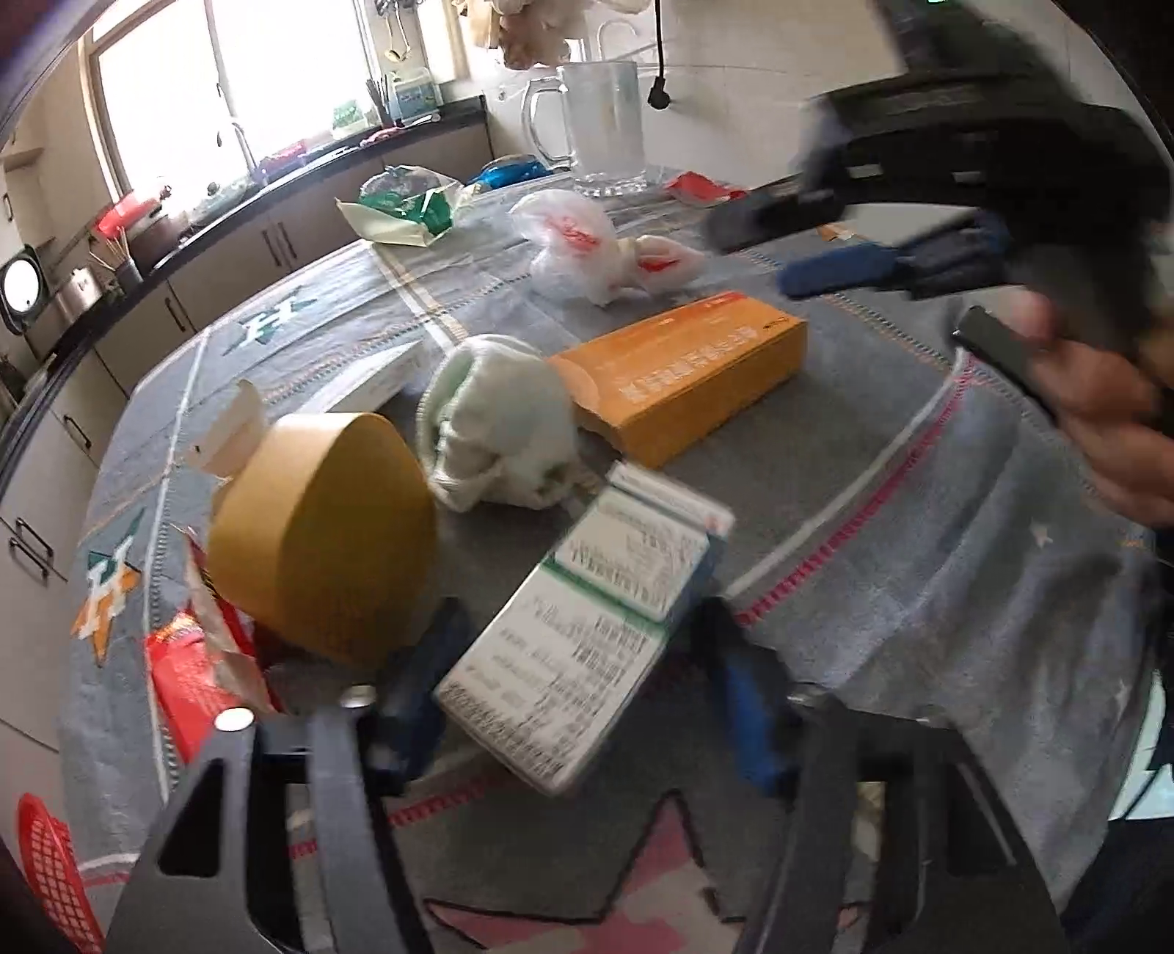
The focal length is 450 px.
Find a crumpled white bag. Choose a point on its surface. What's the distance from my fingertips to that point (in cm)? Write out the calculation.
Where the fingertips would meet: pixel (582, 606), depth: about 13.1 cm
Crumpled white bag: pixel (500, 426), depth: about 12.2 cm
Forward = object depth - fingertip depth = 12.2 - 13.1 = -0.9 cm
Right of the fingertips: about -2.3 cm
Down from the fingertips: about -5.2 cm
Distance = sqrt(forward^2 + right^2 + down^2) = sqrt((-0.9)^2 + (-2.3)^2 + (-5.2)^2) = 5.8 cm
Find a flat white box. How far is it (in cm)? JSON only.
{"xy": [367, 382], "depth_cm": 18.9}
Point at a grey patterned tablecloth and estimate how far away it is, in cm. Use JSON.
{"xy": [918, 588], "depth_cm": 11.6}
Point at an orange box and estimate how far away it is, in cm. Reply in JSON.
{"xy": [683, 375], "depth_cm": 15.6}
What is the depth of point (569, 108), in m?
0.329
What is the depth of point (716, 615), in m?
0.106
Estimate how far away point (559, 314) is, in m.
0.237
